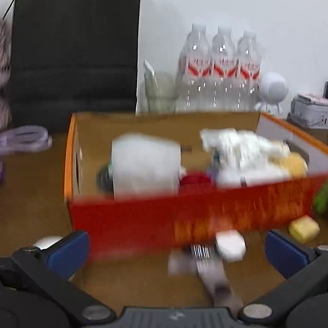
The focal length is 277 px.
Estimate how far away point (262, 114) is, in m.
0.489
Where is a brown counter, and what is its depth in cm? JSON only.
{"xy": [32, 212], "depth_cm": 28.9}
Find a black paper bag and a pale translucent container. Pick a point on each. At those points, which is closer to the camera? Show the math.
Black paper bag: at (76, 42), depth: about 46.1 cm
Pale translucent container: at (146, 168), depth: about 25.8 cm
Comparison: 25.8 < 46.1
Closer to the camera: pale translucent container
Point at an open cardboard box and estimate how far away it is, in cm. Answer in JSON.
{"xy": [190, 216], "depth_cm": 24.3}
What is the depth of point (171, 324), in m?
0.055
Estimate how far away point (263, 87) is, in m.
0.642
